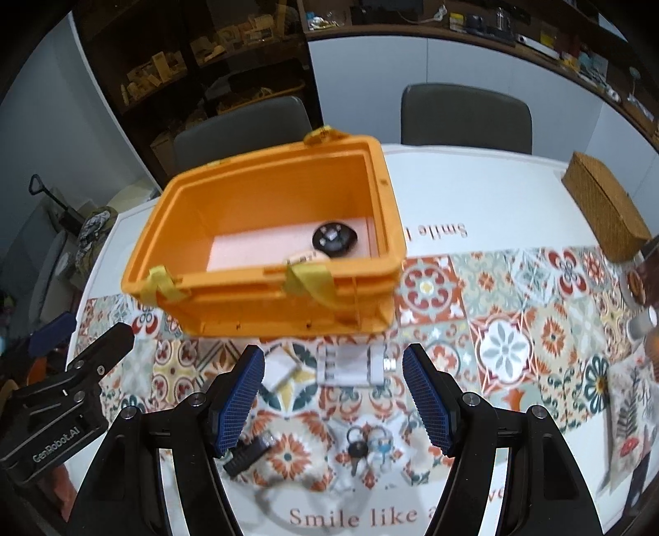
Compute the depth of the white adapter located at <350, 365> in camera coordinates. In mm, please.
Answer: That's 280 mm.
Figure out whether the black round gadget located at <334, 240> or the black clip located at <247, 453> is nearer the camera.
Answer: I'd say the black clip.
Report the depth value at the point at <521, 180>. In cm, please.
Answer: 40.6 cm from the camera.
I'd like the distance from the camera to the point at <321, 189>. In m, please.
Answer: Maybe 0.322 m.
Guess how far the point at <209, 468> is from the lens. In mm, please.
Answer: Approximately 49 mm.
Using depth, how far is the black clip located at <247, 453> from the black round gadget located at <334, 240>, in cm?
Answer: I'd say 28.1 cm.
